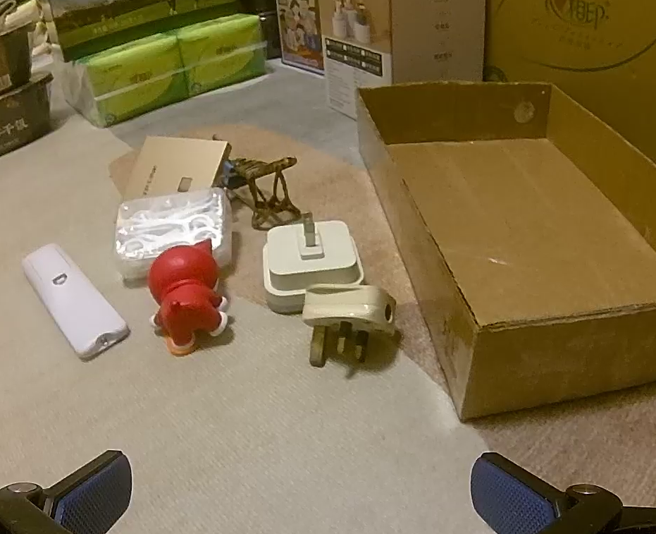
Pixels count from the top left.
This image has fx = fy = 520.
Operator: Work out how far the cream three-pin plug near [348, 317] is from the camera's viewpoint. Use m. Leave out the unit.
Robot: 0.276
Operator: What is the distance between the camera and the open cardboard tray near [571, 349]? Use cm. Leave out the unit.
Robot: 23.7
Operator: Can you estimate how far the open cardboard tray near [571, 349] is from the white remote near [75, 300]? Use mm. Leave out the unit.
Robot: 314
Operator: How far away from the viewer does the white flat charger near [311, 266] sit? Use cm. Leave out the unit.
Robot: 32.6
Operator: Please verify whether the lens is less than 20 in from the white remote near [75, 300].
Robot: Yes
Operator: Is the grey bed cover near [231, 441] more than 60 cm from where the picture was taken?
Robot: No
